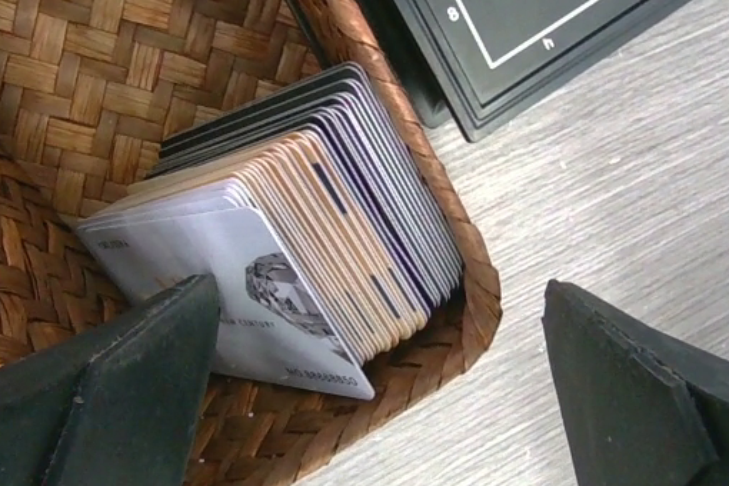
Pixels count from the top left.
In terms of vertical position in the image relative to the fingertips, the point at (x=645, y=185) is further up.
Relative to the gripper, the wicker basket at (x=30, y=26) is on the left.
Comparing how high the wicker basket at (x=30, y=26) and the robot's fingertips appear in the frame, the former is higher.
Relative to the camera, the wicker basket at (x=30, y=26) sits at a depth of 16.8 centimetres.
